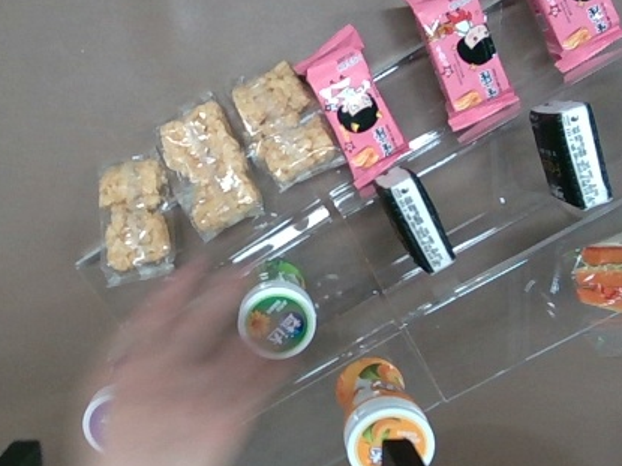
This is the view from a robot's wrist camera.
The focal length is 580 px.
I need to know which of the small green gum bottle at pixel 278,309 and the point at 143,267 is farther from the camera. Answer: The point at 143,267 is more distant.
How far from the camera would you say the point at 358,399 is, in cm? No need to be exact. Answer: 38 centimeters, roughly.
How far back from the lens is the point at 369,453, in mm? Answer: Roughly 362 millimeters.
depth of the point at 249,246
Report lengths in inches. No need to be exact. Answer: I'd say 22 inches.
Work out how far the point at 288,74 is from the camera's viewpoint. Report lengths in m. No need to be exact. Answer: It's roughly 0.51 meters from the lens.
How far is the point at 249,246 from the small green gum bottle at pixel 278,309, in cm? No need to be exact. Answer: Somewhere around 17 centimeters.
